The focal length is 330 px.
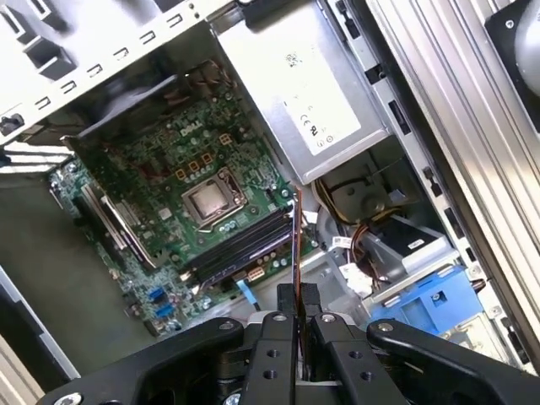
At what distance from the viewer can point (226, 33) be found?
244 millimetres

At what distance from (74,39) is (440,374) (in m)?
0.467

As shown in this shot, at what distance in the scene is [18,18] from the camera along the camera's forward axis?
37.0 cm

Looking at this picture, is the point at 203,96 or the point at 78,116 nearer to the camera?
the point at 78,116

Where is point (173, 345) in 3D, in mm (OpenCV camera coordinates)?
(-29, 41, 99)

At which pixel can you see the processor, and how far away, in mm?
(207, 204), 401 mm

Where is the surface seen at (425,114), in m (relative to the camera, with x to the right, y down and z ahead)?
(0.112, -0.067, 0.240)

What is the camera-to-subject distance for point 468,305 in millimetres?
262

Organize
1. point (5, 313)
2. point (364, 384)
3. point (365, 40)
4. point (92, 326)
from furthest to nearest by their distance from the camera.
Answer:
point (92, 326)
point (5, 313)
point (365, 40)
point (364, 384)

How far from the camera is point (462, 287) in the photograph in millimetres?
260

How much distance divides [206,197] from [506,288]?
1.006 ft

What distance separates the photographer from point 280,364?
0.288 feet

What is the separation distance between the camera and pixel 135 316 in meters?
0.414

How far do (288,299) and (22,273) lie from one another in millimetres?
279

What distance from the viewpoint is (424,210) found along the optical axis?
11.17 inches

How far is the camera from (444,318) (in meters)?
0.263

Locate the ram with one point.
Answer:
[296, 241]

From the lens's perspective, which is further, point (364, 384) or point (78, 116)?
point (78, 116)

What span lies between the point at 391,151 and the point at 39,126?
0.939 feet
